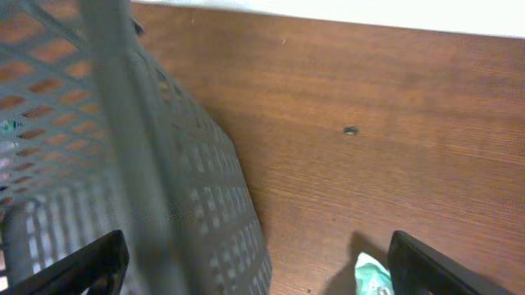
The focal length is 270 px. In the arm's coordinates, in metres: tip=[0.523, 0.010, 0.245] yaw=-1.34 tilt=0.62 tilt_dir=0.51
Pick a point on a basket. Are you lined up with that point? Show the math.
Basket: pixel (71, 177)
Going straight down, the gripper lands at: (298, 205)
Gap right in the image ≈ -0.309 m
Gap up in the image ≈ 0.033 m
Image right, in the arm's axes = (cos(yaw), sin(yaw)) = (cos(-1.34), sin(-1.34)) = (0.229, -0.973)
Image up, in the arm's axes = (-sin(yaw), cos(yaw)) = (0.973, 0.229)
Move = gap right × image right + gap up × image up = -0.309 × (0.229, -0.973) + 0.033 × (0.973, 0.229) = (-0.039, 0.308) m
Goal = tip + move = (0.523, 0.010) + (-0.039, 0.308) = (0.484, 0.318) m
Distance to move = √((-0.039)² + 0.308²) = 0.310 m
Lined up (within 0.02 m)? 0.310 ≥ 0.02, so no
